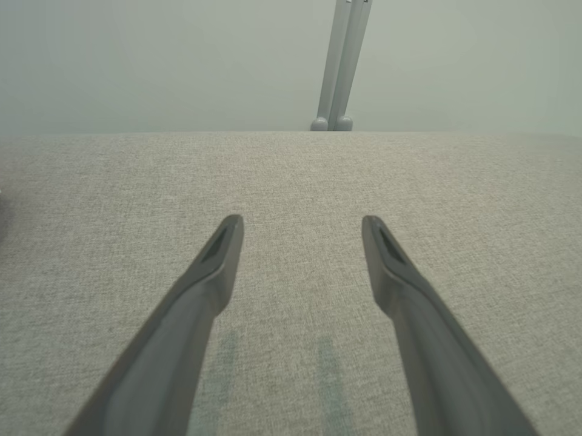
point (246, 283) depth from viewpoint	163 mm
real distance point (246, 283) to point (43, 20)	522 mm
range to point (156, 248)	173 mm
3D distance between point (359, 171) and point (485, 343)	160 mm
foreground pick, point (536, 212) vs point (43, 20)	point (536, 212)
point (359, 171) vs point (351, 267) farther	point (359, 171)
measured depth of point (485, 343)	154 mm
